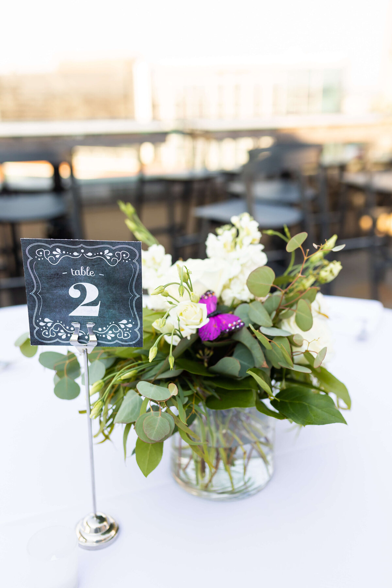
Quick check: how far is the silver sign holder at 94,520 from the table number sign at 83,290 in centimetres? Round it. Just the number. 26
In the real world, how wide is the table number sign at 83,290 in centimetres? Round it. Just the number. 12
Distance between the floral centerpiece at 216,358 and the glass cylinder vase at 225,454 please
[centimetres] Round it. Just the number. 11
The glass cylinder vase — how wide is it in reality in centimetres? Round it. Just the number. 13
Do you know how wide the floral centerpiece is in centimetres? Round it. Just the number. 33
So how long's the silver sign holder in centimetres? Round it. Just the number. 25
